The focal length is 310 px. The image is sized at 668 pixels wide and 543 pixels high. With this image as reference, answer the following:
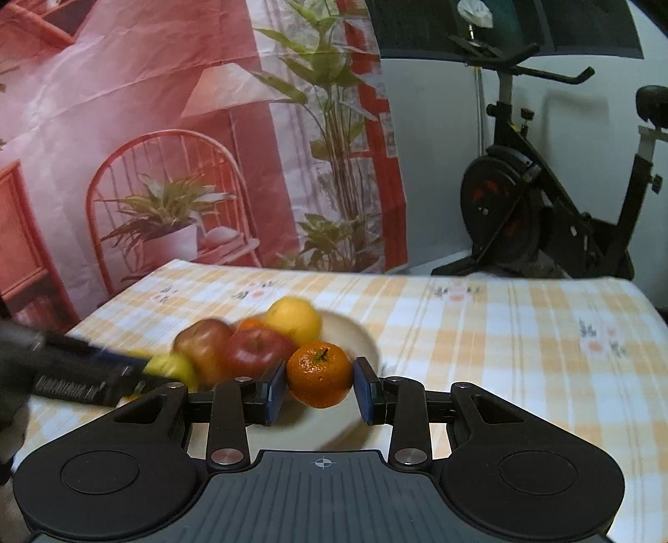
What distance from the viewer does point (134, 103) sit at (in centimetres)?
53.1

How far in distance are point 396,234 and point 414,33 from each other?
1.161m

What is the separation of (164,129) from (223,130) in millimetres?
148

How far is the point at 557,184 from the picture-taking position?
766 millimetres

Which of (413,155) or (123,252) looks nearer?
(123,252)

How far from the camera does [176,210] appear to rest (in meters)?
0.684

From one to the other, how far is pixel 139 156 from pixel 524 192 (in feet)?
3.916

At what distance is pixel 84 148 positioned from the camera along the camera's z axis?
0.512m

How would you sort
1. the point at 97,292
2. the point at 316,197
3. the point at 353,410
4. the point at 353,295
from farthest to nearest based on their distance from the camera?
the point at 316,197 → the point at 97,292 → the point at 353,295 → the point at 353,410

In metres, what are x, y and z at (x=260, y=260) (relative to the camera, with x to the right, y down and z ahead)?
(-0.160, -0.087, 0.844)

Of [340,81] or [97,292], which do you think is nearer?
[97,292]

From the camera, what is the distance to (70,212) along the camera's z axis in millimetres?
549

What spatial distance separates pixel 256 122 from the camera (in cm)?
69.2

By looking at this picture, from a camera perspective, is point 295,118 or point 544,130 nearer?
point 295,118

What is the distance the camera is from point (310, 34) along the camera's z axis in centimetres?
64.3

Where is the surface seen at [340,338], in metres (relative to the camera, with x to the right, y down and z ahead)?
(0.021, 0.043, 0.294)

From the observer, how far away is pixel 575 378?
0.617 ft

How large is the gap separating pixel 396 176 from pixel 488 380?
0.839 meters

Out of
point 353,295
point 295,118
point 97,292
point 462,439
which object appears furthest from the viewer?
point 295,118

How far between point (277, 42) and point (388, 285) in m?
0.712

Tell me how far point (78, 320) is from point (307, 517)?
867mm

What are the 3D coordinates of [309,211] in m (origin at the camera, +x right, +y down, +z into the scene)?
(-0.028, -0.224, 0.855)

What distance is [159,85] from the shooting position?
0.542m
